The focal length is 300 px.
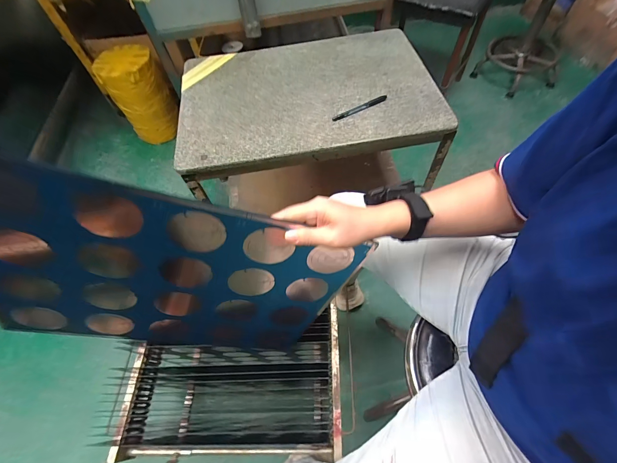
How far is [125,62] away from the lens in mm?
1136

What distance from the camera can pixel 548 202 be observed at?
26.6 cm

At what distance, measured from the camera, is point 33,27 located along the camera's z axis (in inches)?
50.58

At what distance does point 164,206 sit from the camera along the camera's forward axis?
31.0 centimetres

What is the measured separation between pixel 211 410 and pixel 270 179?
64.3 cm

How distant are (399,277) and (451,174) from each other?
2.810ft

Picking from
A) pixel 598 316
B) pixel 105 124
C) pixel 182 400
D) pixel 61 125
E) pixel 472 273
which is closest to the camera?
pixel 598 316

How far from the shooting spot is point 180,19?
0.749m

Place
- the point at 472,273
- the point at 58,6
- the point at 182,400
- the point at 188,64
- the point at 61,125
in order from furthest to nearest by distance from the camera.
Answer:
the point at 61,125 → the point at 58,6 → the point at 188,64 → the point at 182,400 → the point at 472,273

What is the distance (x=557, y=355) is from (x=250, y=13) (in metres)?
0.854

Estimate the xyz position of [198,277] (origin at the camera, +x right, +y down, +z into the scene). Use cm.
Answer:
(-14.8, 6.3, 39.9)

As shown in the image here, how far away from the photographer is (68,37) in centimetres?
118.1

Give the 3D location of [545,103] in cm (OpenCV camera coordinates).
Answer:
(107.9, -58.4, 135.3)

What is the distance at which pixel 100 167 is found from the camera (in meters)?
1.269

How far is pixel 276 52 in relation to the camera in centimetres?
77.9

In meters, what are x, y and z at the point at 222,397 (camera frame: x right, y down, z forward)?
(-0.208, 0.403, 0.718)

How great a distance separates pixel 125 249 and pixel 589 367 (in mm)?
446

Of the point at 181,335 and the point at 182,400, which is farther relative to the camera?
the point at 182,400

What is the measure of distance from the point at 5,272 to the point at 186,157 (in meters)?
0.358

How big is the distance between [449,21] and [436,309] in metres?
1.147

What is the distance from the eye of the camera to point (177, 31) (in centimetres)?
75.9

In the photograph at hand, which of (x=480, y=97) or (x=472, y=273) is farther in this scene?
(x=480, y=97)

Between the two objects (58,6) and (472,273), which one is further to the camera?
(58,6)
